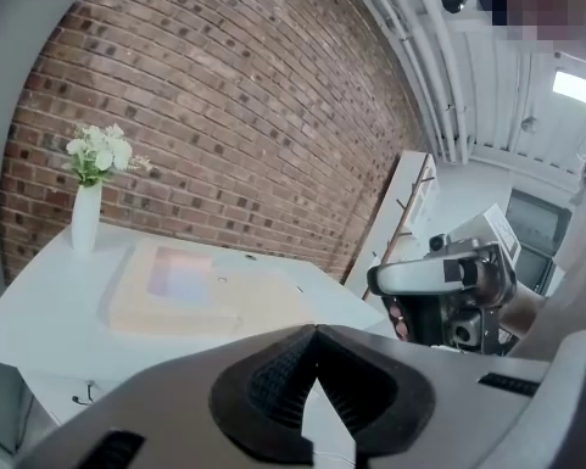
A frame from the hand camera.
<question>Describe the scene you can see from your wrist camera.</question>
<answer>The view is tilted and shows a white table against a brick wall, with a vase of white flowers and a pale, flat item lying on it. Dark gripper fingers reach in from the bottom edge, and on the right a hand holds another device with a black and light-coloured body. Behind it are a white ceiling with pipes and a bright light.</answer>
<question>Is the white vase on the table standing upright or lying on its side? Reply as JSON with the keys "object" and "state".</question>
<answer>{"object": "white vase", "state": "upright"}</answer>
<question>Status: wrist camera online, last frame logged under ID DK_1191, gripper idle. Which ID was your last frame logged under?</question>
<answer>DK_1191</answer>
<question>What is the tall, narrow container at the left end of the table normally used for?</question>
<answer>Holding flowers</answer>
<question>Camera distance of pixel (459, 335)?</question>
<answer>126 millimetres</answer>
<question>How far away from the viewer does the point at (178, 277) sit?</question>
<answer>488 millimetres</answer>
